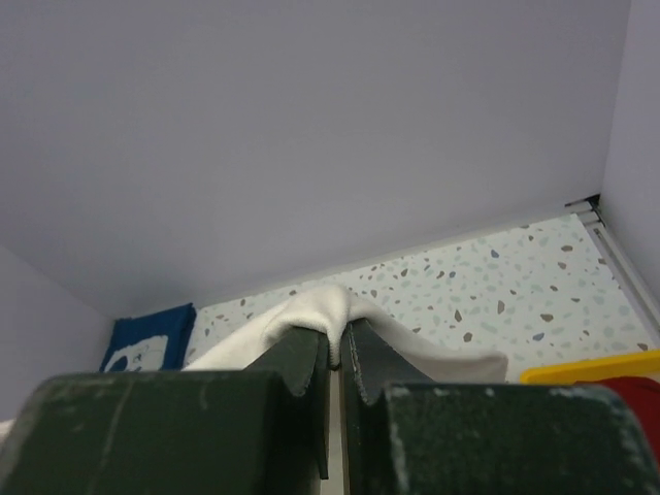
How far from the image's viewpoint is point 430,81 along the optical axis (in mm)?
603

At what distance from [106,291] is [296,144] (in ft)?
2.068

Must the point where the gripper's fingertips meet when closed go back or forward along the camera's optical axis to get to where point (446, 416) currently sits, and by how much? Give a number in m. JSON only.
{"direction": "back", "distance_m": 0.118}

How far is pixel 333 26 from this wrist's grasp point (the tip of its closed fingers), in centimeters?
50.8

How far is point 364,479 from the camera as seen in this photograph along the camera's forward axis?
6.0 cm

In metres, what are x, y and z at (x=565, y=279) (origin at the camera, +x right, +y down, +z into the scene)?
(0.392, 0.045, 0.695)

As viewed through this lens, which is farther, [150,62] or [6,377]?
[6,377]

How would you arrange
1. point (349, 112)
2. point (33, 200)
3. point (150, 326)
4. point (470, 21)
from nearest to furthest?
point (470, 21) → point (349, 112) → point (33, 200) → point (150, 326)

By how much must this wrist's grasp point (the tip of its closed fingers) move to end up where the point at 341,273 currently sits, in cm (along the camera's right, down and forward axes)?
(0.9, 2.5, 73.4)

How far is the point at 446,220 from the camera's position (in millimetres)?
823

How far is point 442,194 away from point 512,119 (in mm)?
179

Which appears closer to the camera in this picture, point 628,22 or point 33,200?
point 628,22

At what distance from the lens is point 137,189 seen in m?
0.739

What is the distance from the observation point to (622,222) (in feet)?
2.352

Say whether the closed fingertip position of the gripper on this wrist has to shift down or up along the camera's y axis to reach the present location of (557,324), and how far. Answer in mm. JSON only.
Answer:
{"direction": "down", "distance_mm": 96}

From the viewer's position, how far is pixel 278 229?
0.829 metres

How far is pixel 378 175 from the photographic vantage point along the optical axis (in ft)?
2.407

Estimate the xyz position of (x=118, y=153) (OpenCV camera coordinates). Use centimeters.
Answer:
(-37.2, -17.0, 68.0)

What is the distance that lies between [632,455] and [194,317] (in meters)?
1.002

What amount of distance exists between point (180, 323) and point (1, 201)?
1.350 ft

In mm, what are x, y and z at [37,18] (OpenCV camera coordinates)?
(-392, -307, 523)

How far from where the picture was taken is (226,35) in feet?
1.789

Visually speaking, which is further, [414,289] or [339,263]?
[339,263]

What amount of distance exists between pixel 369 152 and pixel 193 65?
30.2 cm

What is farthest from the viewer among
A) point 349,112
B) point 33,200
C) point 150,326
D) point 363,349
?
point 150,326

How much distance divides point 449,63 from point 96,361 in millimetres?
1029

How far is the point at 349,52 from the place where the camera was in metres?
0.567
